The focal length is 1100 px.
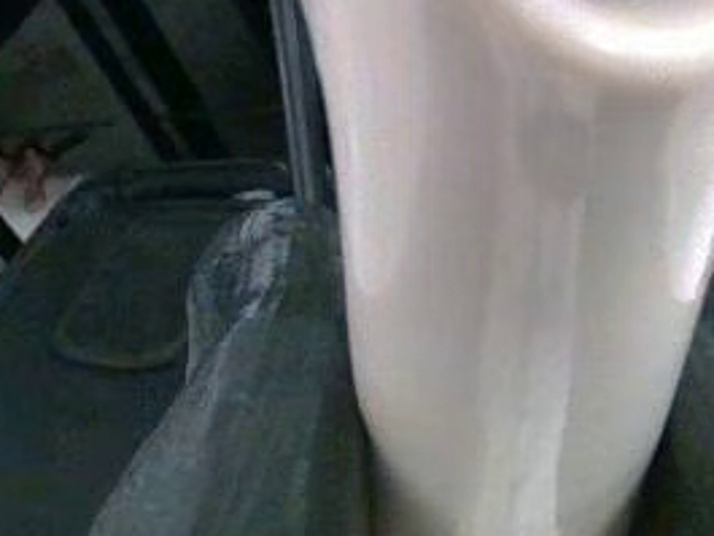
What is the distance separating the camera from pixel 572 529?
0.07 meters

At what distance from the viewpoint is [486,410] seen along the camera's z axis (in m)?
0.06

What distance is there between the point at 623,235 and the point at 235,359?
0.03m

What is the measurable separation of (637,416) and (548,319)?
0.01 meters

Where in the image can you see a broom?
(567,103)

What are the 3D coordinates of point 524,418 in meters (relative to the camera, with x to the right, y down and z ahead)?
(0.010, 0.009, 0.065)

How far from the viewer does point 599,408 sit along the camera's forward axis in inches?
2.55

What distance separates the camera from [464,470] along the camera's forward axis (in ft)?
0.23

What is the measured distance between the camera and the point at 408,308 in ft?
0.20

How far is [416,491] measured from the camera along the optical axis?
0.07m

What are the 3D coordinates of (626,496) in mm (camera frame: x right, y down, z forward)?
(18, 15, 74)

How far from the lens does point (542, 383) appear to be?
63 mm

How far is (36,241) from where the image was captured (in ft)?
3.54

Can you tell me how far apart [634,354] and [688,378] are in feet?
0.03
